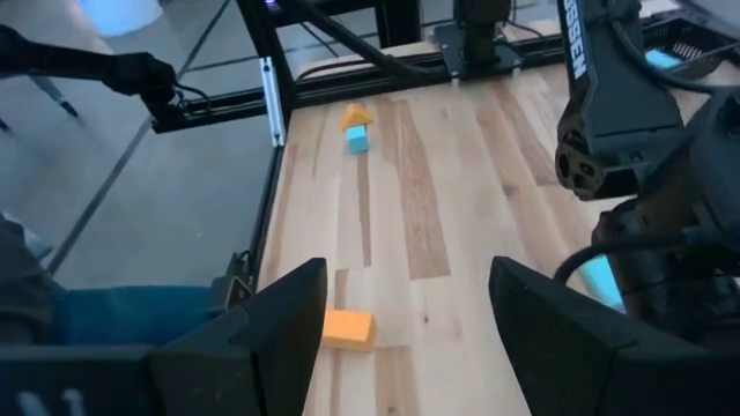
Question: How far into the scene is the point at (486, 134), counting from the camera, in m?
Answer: 0.575 m.

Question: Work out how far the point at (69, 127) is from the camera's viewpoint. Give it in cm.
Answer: 270.7 cm.

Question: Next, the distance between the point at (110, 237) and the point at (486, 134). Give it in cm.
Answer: 195.2 cm.

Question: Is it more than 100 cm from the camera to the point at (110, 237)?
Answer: Yes.

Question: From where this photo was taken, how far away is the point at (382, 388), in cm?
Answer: 35.5 cm.

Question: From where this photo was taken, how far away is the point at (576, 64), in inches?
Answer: 10.8 in.

